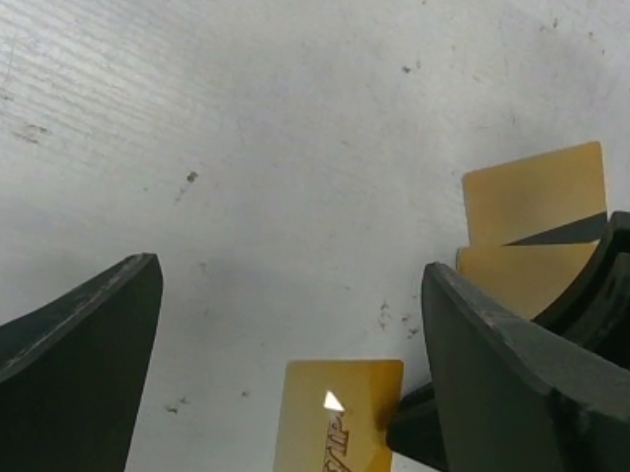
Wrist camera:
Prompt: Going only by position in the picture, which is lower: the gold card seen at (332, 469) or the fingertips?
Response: The gold card seen at (332, 469)

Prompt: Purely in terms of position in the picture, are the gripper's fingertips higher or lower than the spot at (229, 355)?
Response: Higher

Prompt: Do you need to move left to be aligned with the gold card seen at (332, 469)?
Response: Nope

